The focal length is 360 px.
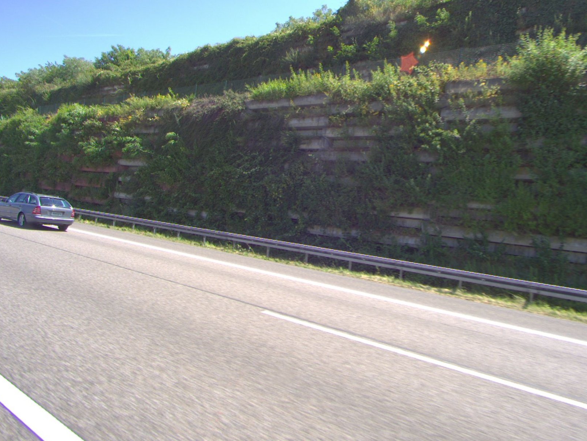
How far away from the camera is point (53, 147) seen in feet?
116

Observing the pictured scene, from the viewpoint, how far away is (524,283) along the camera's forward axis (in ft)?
33.1

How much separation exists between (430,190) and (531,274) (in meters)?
5.09

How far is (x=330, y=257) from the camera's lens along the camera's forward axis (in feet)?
45.1

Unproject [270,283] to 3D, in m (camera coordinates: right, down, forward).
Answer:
(-0.57, 1.55, 9.24)

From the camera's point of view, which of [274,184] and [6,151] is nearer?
[274,184]

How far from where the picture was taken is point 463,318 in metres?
7.64

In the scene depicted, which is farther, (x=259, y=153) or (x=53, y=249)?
(x=259, y=153)

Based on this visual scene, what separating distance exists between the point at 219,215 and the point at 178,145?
21.0 feet

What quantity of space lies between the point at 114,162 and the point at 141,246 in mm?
19373

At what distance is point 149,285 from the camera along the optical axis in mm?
7311

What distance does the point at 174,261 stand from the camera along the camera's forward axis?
11.3m

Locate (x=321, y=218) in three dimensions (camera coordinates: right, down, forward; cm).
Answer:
(140, -10, 1752)

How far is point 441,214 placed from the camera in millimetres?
15536

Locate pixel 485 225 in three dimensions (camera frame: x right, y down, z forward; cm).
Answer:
(758, 19, 1389)

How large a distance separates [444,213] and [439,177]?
4.96 ft

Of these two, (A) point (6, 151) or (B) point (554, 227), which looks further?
(A) point (6, 151)

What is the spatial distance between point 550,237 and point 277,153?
13.4m

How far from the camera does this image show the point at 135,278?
7821 millimetres

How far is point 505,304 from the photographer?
1014 cm

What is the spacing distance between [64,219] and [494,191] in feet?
55.6

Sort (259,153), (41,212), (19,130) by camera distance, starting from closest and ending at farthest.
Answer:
(41,212) < (259,153) < (19,130)

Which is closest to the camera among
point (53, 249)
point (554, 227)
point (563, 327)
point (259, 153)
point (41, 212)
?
point (563, 327)
